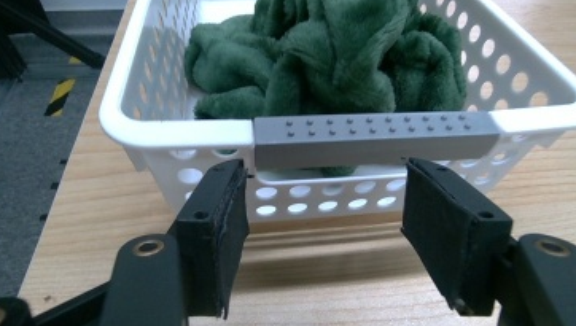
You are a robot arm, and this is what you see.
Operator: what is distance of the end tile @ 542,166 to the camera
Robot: can't see any end tile
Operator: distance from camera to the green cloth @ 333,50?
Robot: 14.5 cm
